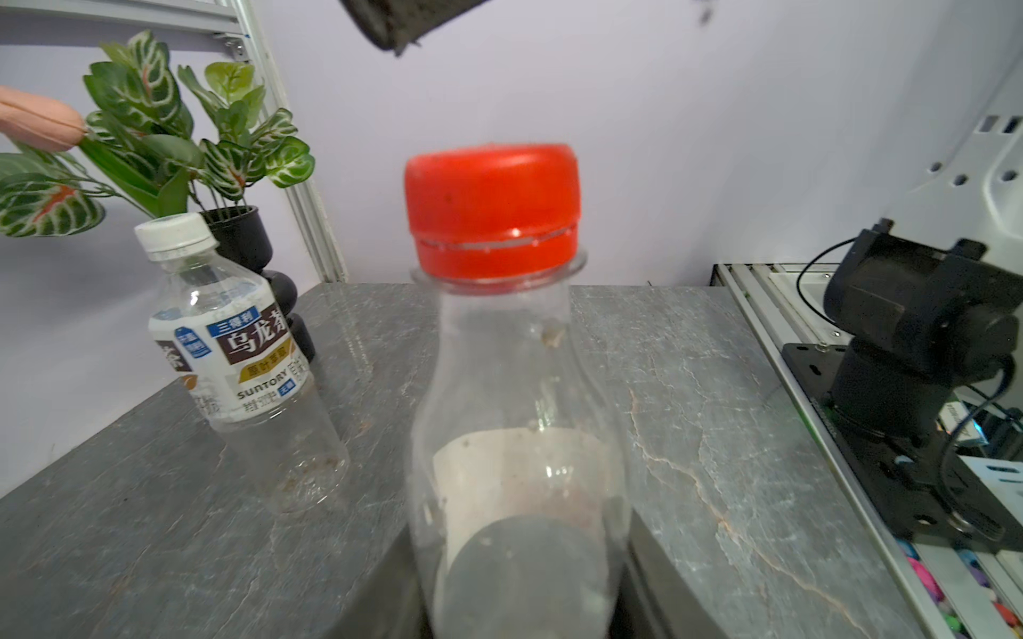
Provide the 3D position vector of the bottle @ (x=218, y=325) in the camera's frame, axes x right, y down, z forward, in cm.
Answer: (-16.8, 0.5, 20.2)
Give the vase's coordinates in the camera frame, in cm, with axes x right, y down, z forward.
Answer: (-28.1, -8.4, 35.9)
